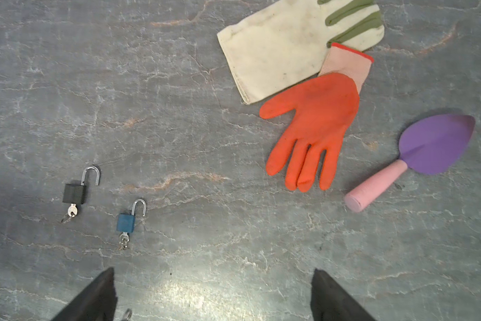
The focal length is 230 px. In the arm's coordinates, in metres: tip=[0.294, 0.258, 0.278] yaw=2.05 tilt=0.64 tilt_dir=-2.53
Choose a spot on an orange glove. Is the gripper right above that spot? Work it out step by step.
Orange glove: pixel (323, 100)
Where the gripper would land: (227, 217)
Offset right in the image ≈ 0.145 m
Offset up in the image ≈ 0.160 m
Image right, in the arm's axes = (cos(yaw), sin(yaw)) = (cos(2.05), sin(2.05)) = (-0.461, 0.887)
Image up, in the arm's axes = (-sin(yaw), cos(yaw)) = (-0.887, -0.461)
Move = offset right × image right + offset up × image up = 0.145 × (-0.461, 0.887) + 0.160 × (-0.887, -0.461) = (-0.209, 0.055) m
Target = tip + move = (0.294, 0.258) + (-0.209, 0.055) = (0.085, 0.313) m
Distance to move = √((-0.209)² + 0.055²) = 0.216 m
Lined up (within 0.02 m)? 0.216 ≥ 0.02, so no
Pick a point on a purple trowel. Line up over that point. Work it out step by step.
Purple trowel: pixel (434, 140)
Where the gripper would land: (227, 217)
Offset right in the image ≈ 0.299 m
Offset up in the image ≈ 0.104 m
Image right, in the arm's axes = (cos(yaw), sin(yaw)) = (cos(2.05), sin(2.05)) = (-0.461, 0.887)
Image up, in the arm's axes = (-sin(yaw), cos(yaw)) = (-0.887, -0.461)
Move = offset right × image right + offset up × image up = 0.299 × (-0.461, 0.887) + 0.104 × (-0.887, -0.461) = (-0.230, 0.217) m
Target = tip + move = (0.294, 0.258) + (-0.230, 0.217) = (0.064, 0.475) m
Distance to move = √((-0.230)² + 0.217²) = 0.316 m
Already lined up (within 0.02 m)? 0.316 ≥ 0.02, so no
